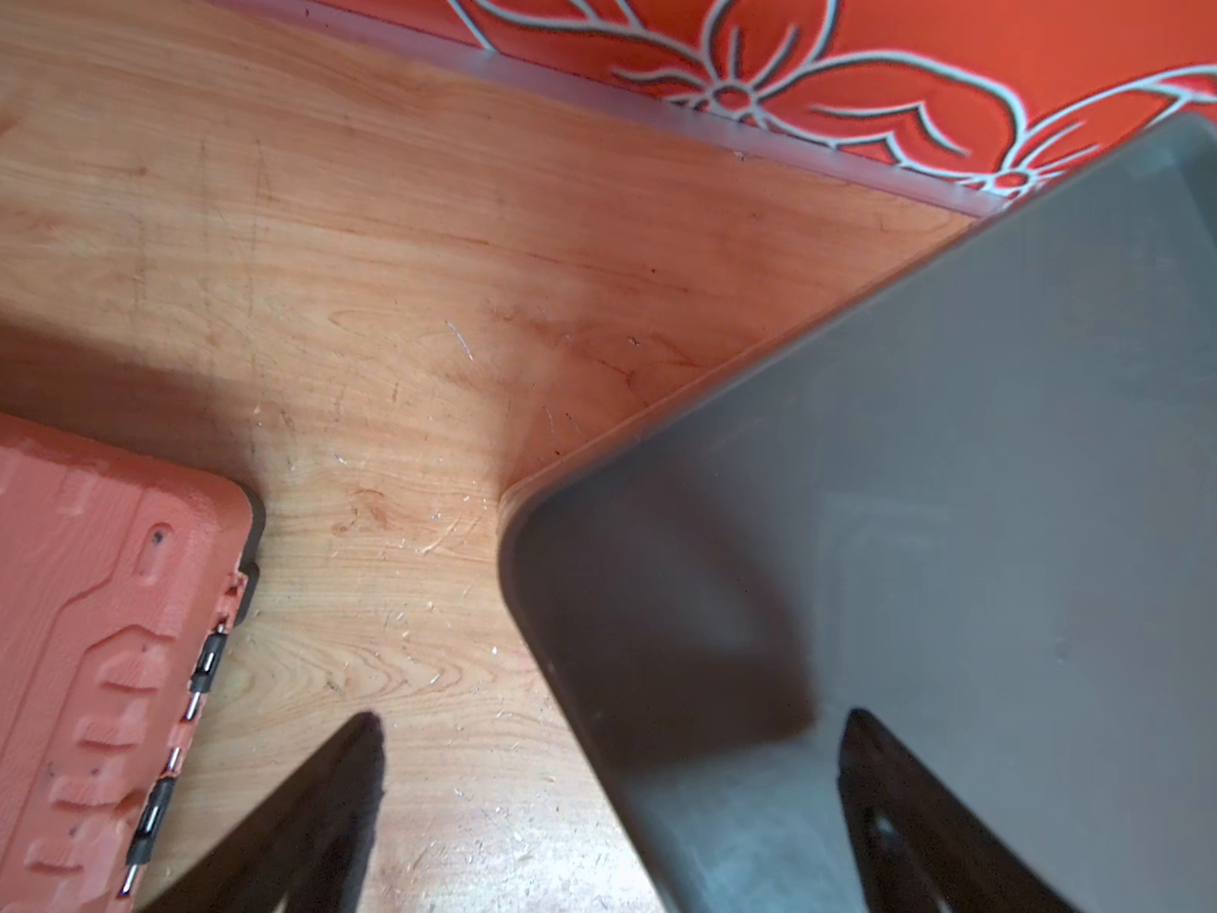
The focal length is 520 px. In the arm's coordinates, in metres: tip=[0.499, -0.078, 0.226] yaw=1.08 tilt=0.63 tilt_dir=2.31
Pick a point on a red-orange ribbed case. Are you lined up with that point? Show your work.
Red-orange ribbed case: pixel (24, 640)
Where the gripper would land if lowered vertically: (610, 738)
Error right in the picture ≈ -0.191 m
Error up in the picture ≈ -0.005 m (measured parallel to the ground, though from here the point appears above the landing spot)
Picture right, in the arm's axes = (cos(yaw), sin(yaw)) = (cos(1.08), sin(1.08)) = (0.471, 0.882)
Picture up, in the arm's axes = (-sin(yaw), cos(yaw)) = (-0.882, 0.471)
Move = error right × picture right + error up × picture up = -0.191 × (0.471, 0.882) + (-0.005) × (-0.882, 0.471) = (-0.086, -0.171) m
Target = tip + move = (0.499, -0.078) + (-0.086, -0.171) = (0.413, -0.249) m
Distance to move = √((-0.086)² + (-0.171)²) = 0.191 m
Lined up (within 0.02 m)? 0.191 ≥ 0.02, so no
